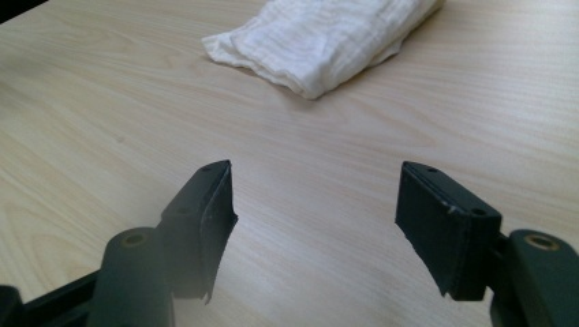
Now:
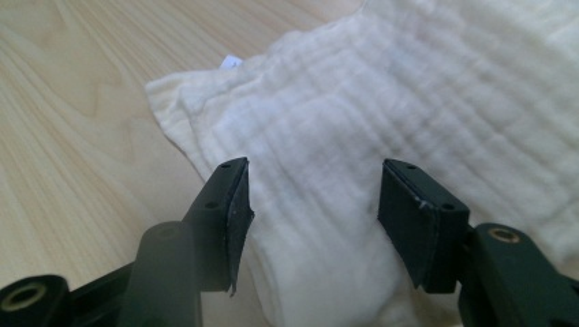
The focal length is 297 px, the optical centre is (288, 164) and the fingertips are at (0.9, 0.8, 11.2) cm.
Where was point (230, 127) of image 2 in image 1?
[252, 41]
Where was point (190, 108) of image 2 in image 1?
[226, 44]
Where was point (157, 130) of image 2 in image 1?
[211, 62]
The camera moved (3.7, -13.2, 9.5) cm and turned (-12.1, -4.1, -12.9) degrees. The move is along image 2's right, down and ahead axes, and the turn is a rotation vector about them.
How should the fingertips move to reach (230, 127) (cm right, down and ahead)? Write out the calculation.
In image 1: (252, 41)
Lens distortion: small
Corrected for the turn = (252, 41) rotated by (12.1, 4.1, 12.9) degrees = (310, -43)
Shift in y = -43 - 127 = -170 px
Pixels from centre = -43 - 164 = -207 px
Depth = (focal length * move down - pixels from centre * move ahead) / shift = (297 * (-13.2) - (-207) * 9.5) / (-170) = (-3920.4 - (-1966.5)) / (-170) = -1953.9 / (-170) = 11.5 cm
Right of the camera = (x - centre x) * depth / focal length = (230 - 288) * 11.5 / 297 = -2.2 cm
Down from the camera = (y - centre y) * depth / focal length = (127 - 164) * 11.5 / 297 = -1.4 cm
From the fingertips = (right, down, depth) - fingertips = (-2.2, -1.4, 11.5) - (0.9, 0.8, 11.2) = (-3.1, -2.2, 0.3) cm
Would closing now pinch that exact spot? no
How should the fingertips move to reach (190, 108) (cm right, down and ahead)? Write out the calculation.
In image 1: (226, 44)
Lens distortion: small
Corrected for the turn = (226, 44) rotated by (12.1, 4.1, 12.9) degrees = (281, -45)
Shift in y = -45 - 108 = -153 px
Pixels from centre = -45 - 164 = -209 px
Depth = (focal length * move down - pixels from centre * move ahead) / shift = (297 * (-13.2) - (-209) * 9.5) / (-153) = (-3920.4 - (-1985.5)) / (-153) = -1934.9 / (-153) = 12.6 cm
Right of the camera = (x - centre x) * depth / focal length = (190 - 288) * 12.6 / 297 = -4.2 cm
Down from the camera = (y - centre y) * depth / focal length = (108 - 164) * 12.6 / 297 = -2.4 cm
From the fingertips = (right, down, depth) - fingertips = (-4.2, -2.4, 12.6) - (0.9, 0.8, 11.2) = (-5.1, -3.2, 1.4) cm
Would closing now pinch that exact spot? no
